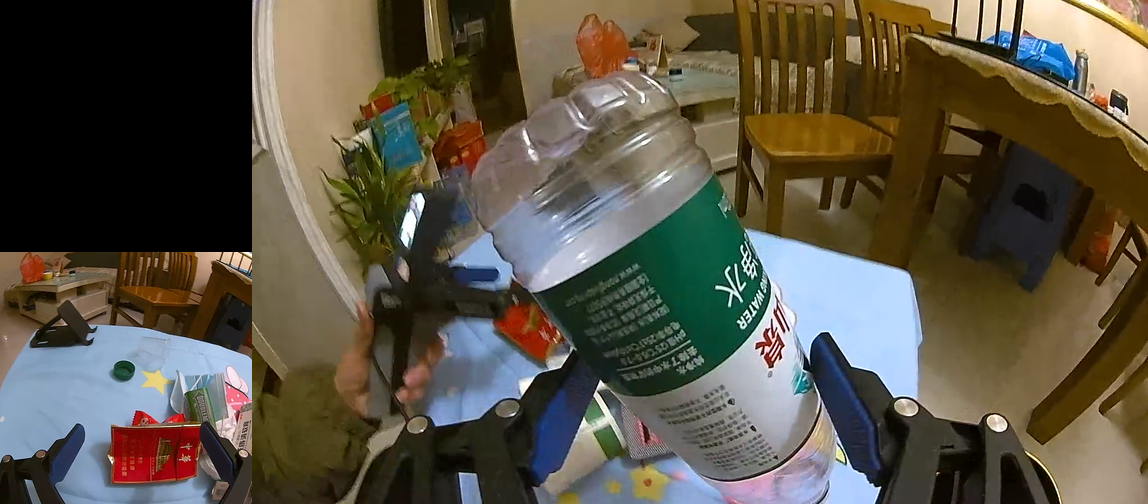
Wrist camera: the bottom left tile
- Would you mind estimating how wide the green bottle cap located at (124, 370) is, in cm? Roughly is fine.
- 3 centimeters.
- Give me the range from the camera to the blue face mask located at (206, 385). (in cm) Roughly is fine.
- 18 centimeters.
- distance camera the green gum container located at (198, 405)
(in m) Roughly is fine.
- 0.16 meters.
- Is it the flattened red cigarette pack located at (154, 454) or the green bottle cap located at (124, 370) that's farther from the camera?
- The green bottle cap.
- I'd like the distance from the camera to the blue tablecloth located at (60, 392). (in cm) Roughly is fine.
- 17 centimeters.
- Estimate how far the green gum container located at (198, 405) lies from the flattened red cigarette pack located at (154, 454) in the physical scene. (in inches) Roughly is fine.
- 3 inches.
